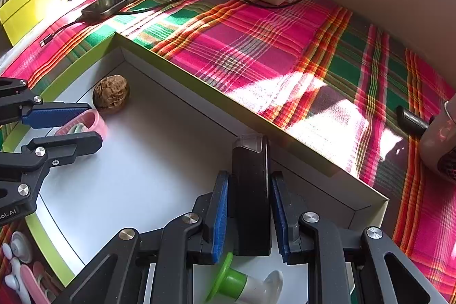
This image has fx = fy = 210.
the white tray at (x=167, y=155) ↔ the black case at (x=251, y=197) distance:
0.065 metres
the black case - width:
0.018 metres
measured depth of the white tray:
0.132 metres
